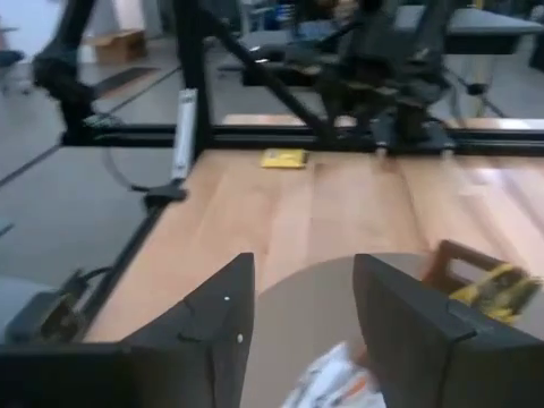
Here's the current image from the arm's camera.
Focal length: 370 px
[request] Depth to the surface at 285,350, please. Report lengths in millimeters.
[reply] 308 millimeters
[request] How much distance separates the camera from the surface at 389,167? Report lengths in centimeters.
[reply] 58.3 centimeters
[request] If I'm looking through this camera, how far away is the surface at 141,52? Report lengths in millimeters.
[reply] 5235 millimeters
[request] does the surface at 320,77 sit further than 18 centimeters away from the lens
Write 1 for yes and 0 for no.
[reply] 1
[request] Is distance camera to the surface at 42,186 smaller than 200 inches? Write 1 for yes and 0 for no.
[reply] 1
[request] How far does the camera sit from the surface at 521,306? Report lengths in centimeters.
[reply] 24.1 centimeters
